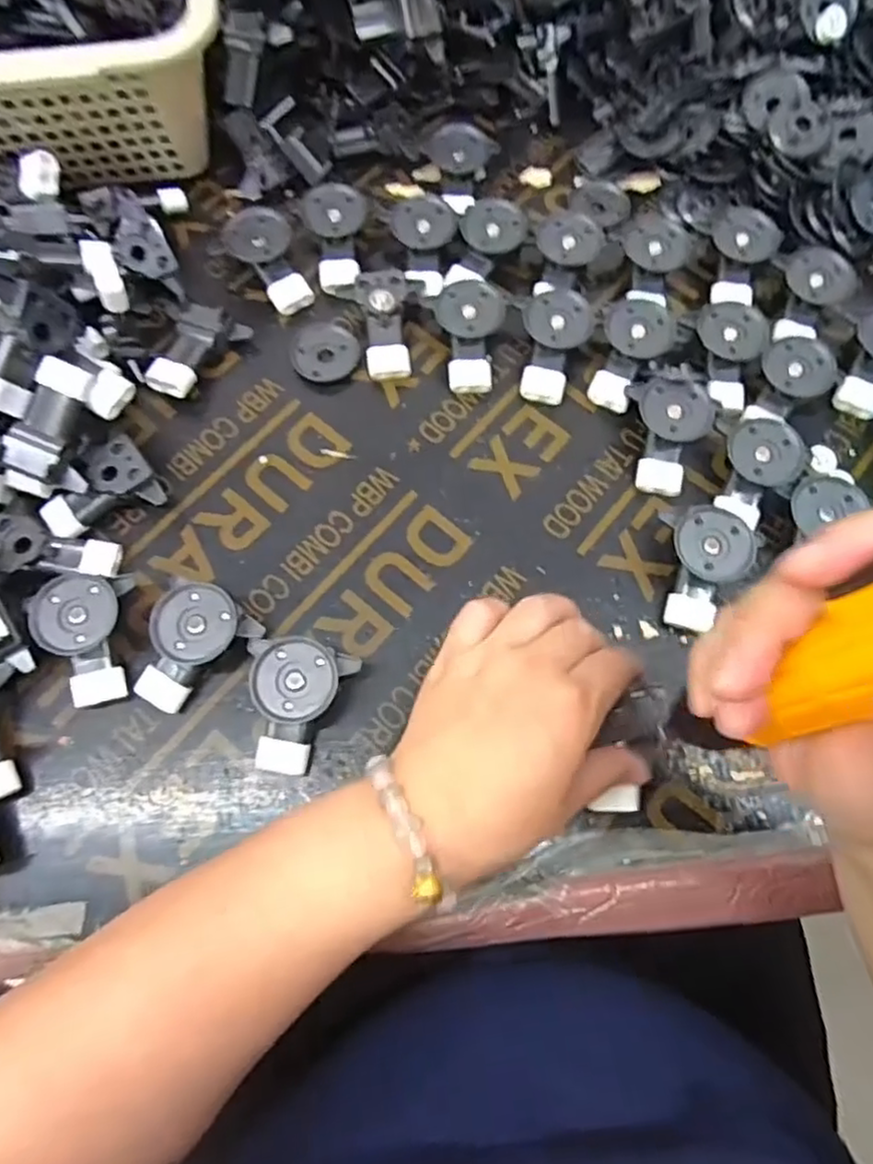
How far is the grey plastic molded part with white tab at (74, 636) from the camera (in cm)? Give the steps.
Edges: (78, 574), (78, 708)
Actual size ≈ 7.2 cm
Size in pixels = 708 − 574 = 134 px
Focal length ≈ 670 px
Depth = focal length × actual size ÷ size in pixels = 670 × 7.2 ÷ 134 = 36.0 cm
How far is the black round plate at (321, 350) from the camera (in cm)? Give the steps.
Edges: (290, 353), (361, 353)
Actual size ≈ 4.6 cm
Size in pixels = 361 − 290 = 71 px
Depth = focal length × actual size ÷ size in pixels = 670 × 4.6 ÷ 71 = 43.4 cm
